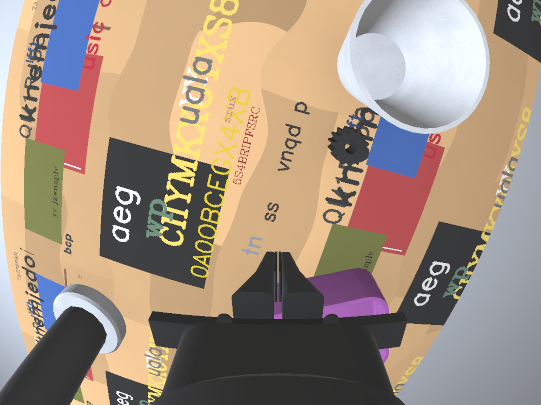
**Does the gear sit on the left-hand side of the gripper in this picture?**
no

**How far should the end effector advance along its axis to be level with the gear?**
11.4 centimetres

**In gripper coordinates, how is the cup offset from the fingertips?**
10.7 centimetres to the right, 10.9 centimetres up and 10.7 centimetres forward

**For the next grasp on point 399,210, shift left or shift right?**
right

**Fingertips to point 413,163, what's the distance?**
17.6 centimetres

**Measure the sideways offset of point 35,199 from the jaws.**
25.4 centimetres to the left

